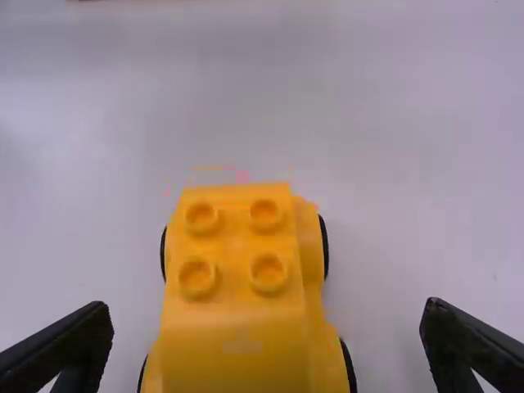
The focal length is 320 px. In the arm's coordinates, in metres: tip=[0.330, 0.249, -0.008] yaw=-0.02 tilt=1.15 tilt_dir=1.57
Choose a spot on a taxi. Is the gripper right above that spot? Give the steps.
Taxi: pixel (238, 304)
Going straight down, the gripper lands at: (265, 317)
Error right in the picture: about -0.005 m
Error up in the picture: about -0.004 m
Picture right, in the arm's axes = (cos(yaw), sin(yaw)) = (cos(-0.02), sin(-0.02)) = (1.000, -0.020)
Picture up, in the arm's axes = (-sin(yaw), cos(yaw)) = (0.020, 1.000)
Move = error right * picture right + error up * picture up = -0.005 * (1.000, -0.020) + (-0.004) * (0.020, 1.000) = (-0.005, -0.004) m
Goal = tip + move = (0.330, 0.249) + (-0.005, -0.004) = (0.325, 0.245) m
Distance to move = sqrt((-0.005)^2 + (-0.004)^2) = 0.006 m
Lined up (within 0.02 m)? 0.006 < 0.02, so yes
